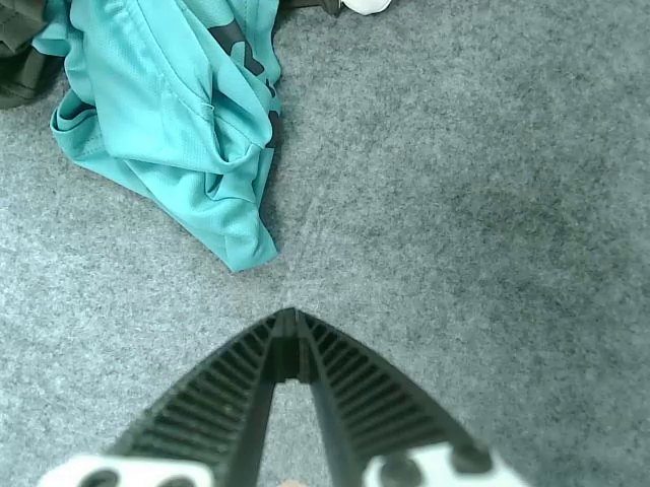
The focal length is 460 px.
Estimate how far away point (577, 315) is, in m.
0.266
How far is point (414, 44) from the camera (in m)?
0.267
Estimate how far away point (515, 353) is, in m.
0.267
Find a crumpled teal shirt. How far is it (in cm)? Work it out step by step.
Location: (174, 121)
Endpoints: (55, 135), (272, 135)
Span in pixels = 272 - 55 = 217 px
Real span ≈ 11.9 cm
Distance = focal length × real span / span in pixels = 460 × 11.9 / 217 = 25.2 cm
